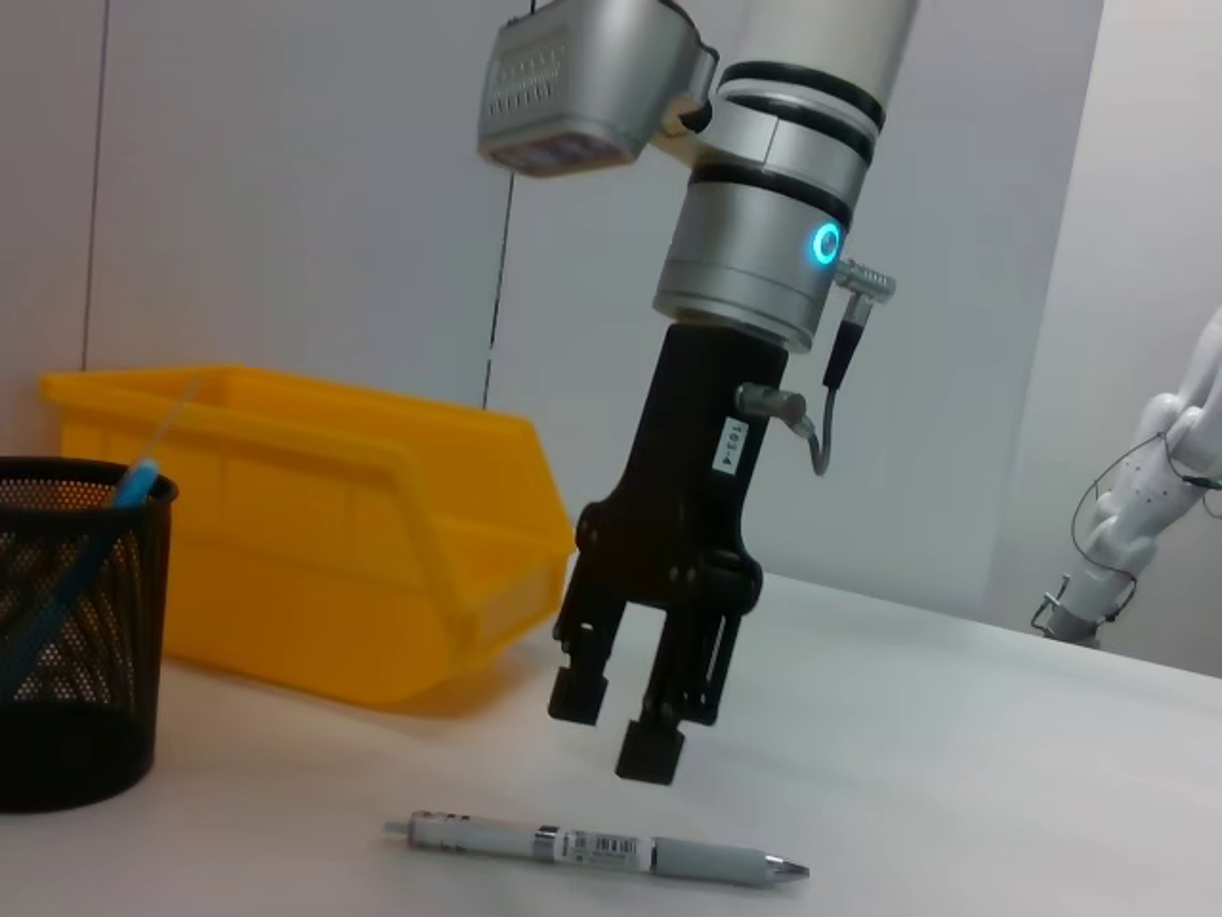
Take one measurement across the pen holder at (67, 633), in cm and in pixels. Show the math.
Real span ≈ 12.7 cm
Edges: (88, 461), (88, 803)
Apparent span = 803 − 461 = 342 px
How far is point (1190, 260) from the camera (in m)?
2.321
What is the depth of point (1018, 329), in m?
0.797
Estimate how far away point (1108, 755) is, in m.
0.589
